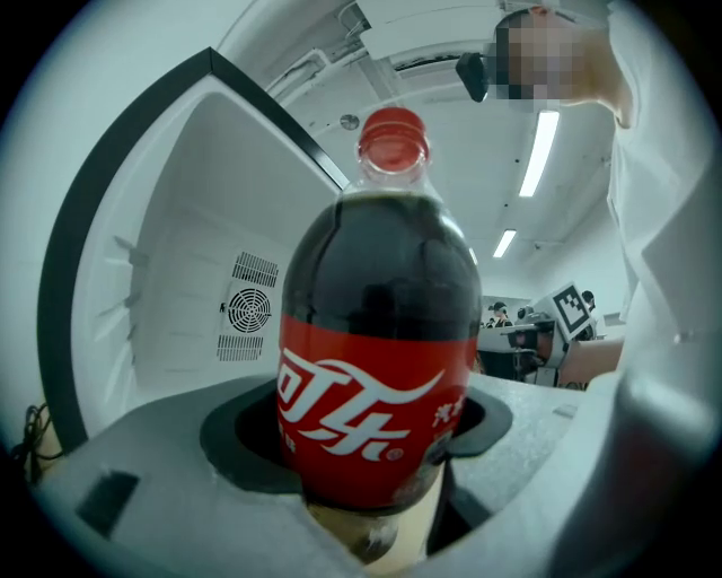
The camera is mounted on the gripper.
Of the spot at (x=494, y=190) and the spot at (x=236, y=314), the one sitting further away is the spot at (x=494, y=190).
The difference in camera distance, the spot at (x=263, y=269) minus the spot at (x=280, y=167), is eighteen centimetres.
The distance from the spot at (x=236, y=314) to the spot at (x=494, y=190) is three hundred sixty centimetres.
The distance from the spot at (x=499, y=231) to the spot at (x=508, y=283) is one hundred seventy-one centimetres.
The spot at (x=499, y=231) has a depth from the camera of three hundred seventeen centimetres.
